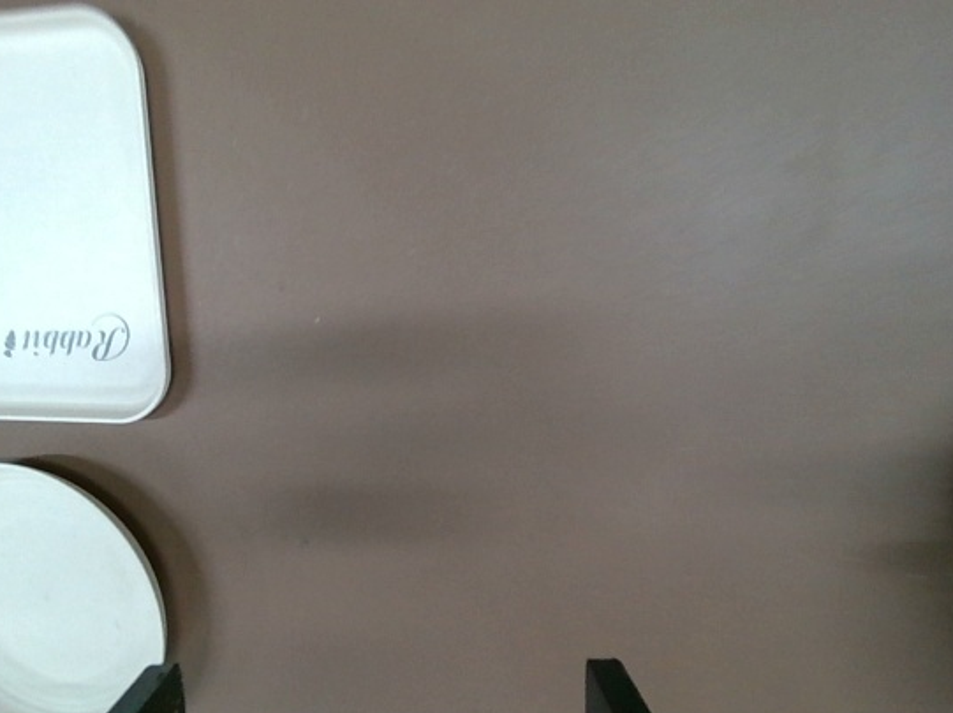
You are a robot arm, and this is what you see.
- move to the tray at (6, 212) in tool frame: Left: 23.0 centimetres / up: 15.5 centimetres / forward: 24.4 centimetres
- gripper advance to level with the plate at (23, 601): 27.9 centimetres
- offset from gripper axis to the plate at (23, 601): Left: 25.7 centimetres / down: 9.0 centimetres
